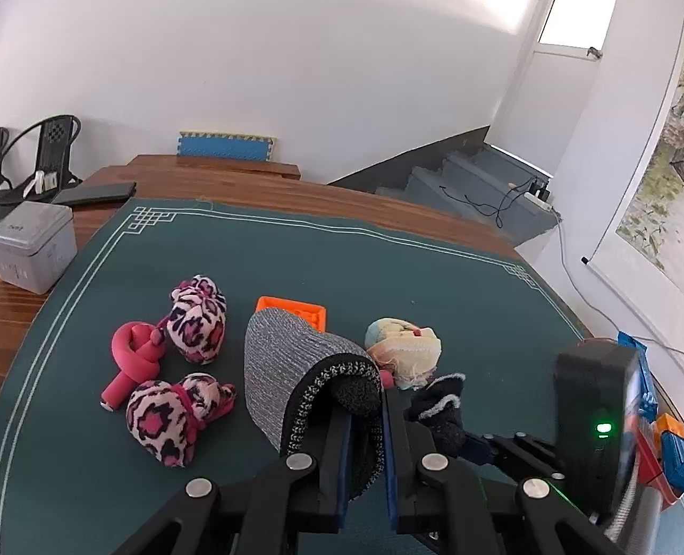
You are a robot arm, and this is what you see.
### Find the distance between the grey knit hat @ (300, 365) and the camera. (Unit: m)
0.100m.

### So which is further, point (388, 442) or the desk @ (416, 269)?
The desk @ (416, 269).

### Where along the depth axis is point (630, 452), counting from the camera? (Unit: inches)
2.6in.

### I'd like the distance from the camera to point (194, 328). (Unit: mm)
212mm.

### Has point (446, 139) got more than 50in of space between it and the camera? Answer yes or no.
Yes.

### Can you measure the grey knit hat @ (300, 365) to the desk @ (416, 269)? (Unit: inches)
15.3in.

